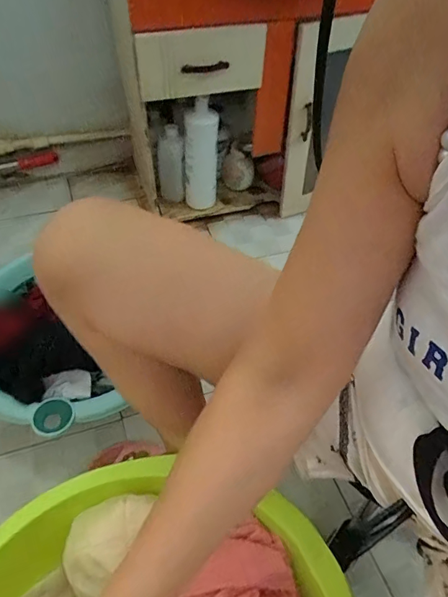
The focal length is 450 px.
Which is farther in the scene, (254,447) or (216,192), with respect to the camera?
(216,192)

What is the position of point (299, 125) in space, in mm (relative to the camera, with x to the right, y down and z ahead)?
(150, -344, 890)

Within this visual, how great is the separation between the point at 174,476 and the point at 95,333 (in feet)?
0.550

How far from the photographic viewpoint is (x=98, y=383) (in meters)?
0.675

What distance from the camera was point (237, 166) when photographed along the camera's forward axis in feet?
3.365

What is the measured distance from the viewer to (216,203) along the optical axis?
42.05 inches

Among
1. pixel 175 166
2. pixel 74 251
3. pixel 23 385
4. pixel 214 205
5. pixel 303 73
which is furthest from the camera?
pixel 214 205

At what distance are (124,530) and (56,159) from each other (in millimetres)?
850

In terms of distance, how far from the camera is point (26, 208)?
1034 mm

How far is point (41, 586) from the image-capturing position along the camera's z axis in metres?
0.548

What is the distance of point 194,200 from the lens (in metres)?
1.036

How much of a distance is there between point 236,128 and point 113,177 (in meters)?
0.416

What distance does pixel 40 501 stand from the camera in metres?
0.506

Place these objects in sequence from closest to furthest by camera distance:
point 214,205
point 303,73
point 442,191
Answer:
1. point 442,191
2. point 303,73
3. point 214,205

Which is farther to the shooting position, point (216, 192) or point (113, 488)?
point (216, 192)

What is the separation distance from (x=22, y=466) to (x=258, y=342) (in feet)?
1.820

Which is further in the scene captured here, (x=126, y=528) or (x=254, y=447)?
(x=126, y=528)

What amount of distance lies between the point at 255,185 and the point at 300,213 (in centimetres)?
13.2

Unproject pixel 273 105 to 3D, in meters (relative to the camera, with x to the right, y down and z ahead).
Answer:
(0.097, -0.373, 0.866)

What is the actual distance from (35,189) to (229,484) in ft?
3.223

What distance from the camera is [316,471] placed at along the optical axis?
0.492 m

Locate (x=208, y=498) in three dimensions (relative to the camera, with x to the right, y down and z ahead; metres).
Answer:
(-0.011, 0.142, 0.319)

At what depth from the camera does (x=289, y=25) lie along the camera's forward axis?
0.755 meters
